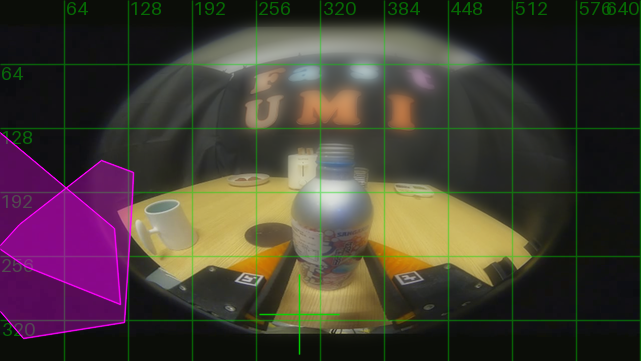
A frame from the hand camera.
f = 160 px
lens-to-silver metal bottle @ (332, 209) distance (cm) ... 11
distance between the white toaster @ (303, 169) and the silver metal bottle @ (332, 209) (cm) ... 60
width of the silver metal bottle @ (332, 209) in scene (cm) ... 6
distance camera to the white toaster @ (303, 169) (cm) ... 69
